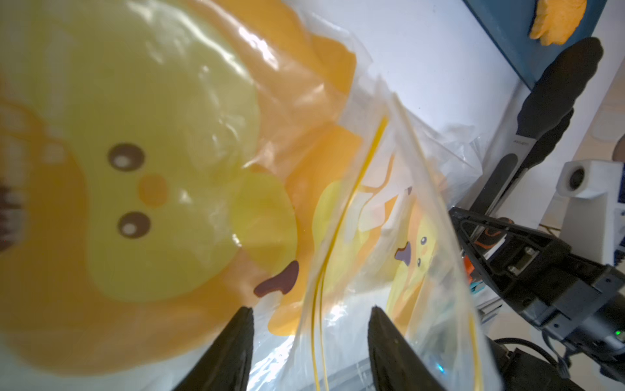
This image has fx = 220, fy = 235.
> I'd like to know which is nearer the camera: the spot at (471, 80) or the spot at (515, 102). Use a full sentence.
Of the spot at (471, 80) and the spot at (515, 102), the shallower in depth is the spot at (471, 80).
> camera to the spot at (285, 329) distance pls
Give it in meters. A rough figure will do. Use a full sentence.
Measured from the camera, the spot at (285, 329) is 0.14 meters away.
> In this image, is the spot at (311, 286) over 0.3 meters away from the camera? Answer yes or no.
no
> Which one is closer to the lens, the spot at (421, 234) or the spot at (235, 325), in this image? Use a full sentence.
Between the spot at (421, 234) and the spot at (235, 325), the one more in the foreground is the spot at (235, 325).
> I'm wondering how far the spot at (235, 325) is from the spot at (421, 234). Give it in meters. A rough figure will do. Use a full sentence.
In the real scene, the spot at (421, 234) and the spot at (235, 325) are separated by 0.18 meters, point to point.
> Has the spot at (239, 286) got more than 0.2 meters of space between it and the camera? Answer yes or no.
no
> What's the 3D distance the spot at (239, 286) to the spot at (311, 286)? Give it in meters. A rough figure will do. Use a full sentence.
The spot at (239, 286) and the spot at (311, 286) are 0.05 meters apart.
